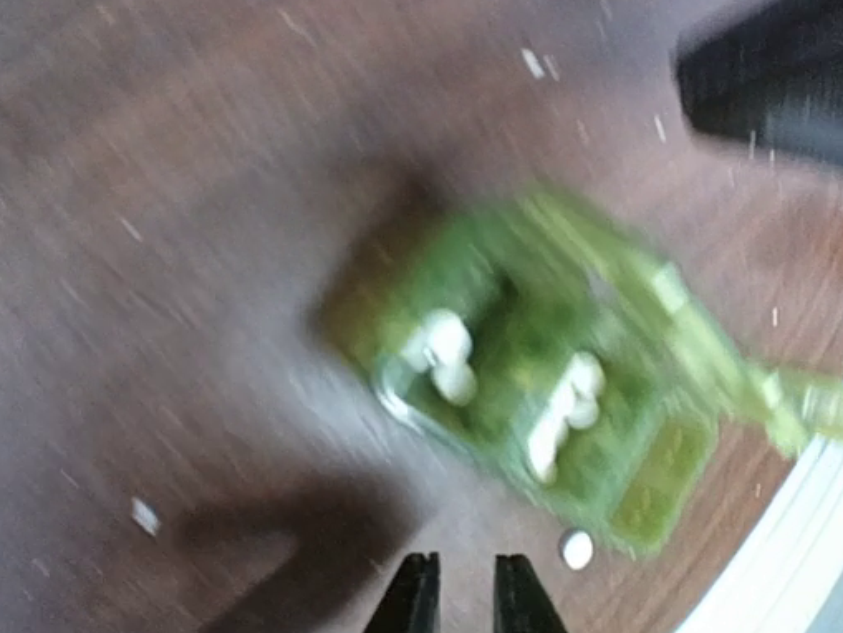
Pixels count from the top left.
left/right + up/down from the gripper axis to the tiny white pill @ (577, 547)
right by 28 mm, then down by 30 mm
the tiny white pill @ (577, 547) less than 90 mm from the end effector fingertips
yes
